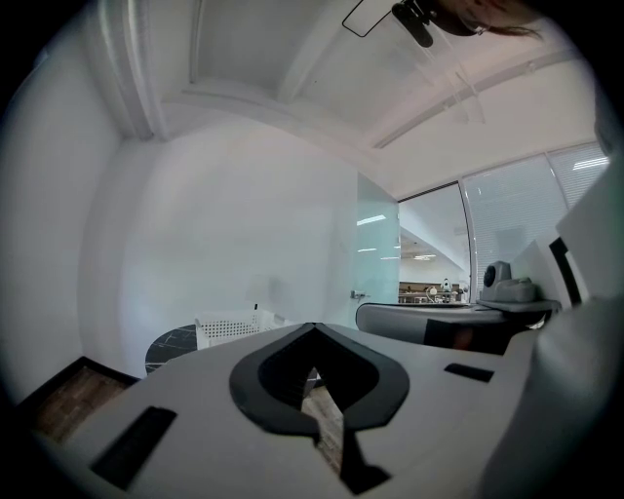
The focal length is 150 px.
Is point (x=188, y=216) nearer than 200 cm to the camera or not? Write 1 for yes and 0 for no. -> 1
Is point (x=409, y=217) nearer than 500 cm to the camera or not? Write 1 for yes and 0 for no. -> 1
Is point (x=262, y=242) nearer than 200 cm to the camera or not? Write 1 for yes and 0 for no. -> 1
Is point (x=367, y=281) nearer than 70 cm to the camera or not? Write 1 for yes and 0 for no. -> 0
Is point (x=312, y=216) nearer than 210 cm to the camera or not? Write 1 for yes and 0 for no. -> 1
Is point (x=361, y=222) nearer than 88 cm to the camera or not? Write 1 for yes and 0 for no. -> 0
